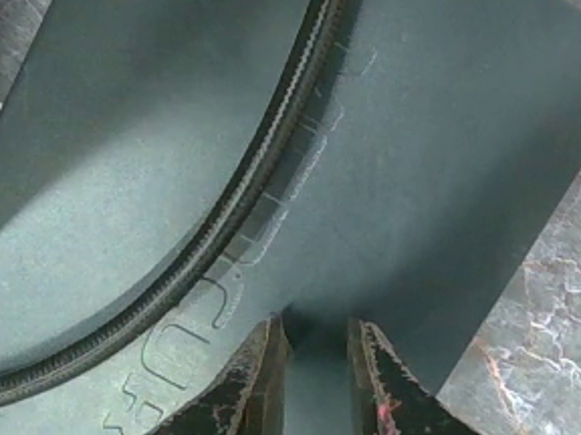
> How far off is the spot at pixel column 21, row 369 from whoever took this picture? [centimetres]
Depth: 15.9 centimetres.
> Estimate the distance from the camera to the spot at pixel column 233, row 236. [centimetres]
Close to 15.0 centimetres.
> What's the 3D distance the spot at pixel column 11, row 234 to the spot at pixel column 434, row 218? [centimetres]
8.2 centimetres or so.
> what is distance between the spot at pixel column 21, row 369 and the spot at pixel column 569, row 431
[centimetres]
It comes to 12.2 centimetres.
